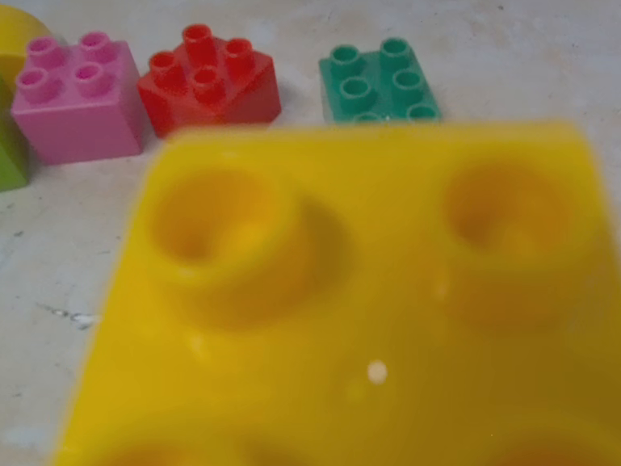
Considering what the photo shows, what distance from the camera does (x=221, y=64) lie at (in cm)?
18.6

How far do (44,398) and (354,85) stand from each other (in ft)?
0.372

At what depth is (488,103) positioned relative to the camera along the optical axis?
185mm

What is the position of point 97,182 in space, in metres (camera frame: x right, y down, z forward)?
(-0.065, -0.013, 0.184)

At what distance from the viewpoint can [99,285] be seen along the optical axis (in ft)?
0.514

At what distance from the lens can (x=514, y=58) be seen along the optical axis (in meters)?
0.199

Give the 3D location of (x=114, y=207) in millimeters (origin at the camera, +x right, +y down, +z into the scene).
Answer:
(-57, -5, 175)

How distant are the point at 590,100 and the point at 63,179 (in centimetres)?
17.3

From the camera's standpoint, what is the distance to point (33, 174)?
18.9 centimetres

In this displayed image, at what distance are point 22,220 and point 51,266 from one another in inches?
0.85

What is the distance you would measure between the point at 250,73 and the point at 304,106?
22mm

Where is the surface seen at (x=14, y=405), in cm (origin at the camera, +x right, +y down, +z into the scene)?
(-7.0, 3.9, 13.6)

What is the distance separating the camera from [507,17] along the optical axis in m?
0.215

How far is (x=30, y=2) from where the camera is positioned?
0.835ft

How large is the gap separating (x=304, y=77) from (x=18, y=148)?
9.3 centimetres

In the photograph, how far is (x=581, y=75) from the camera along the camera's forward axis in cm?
18.9

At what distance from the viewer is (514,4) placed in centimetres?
22.1

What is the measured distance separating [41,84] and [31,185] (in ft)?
0.095
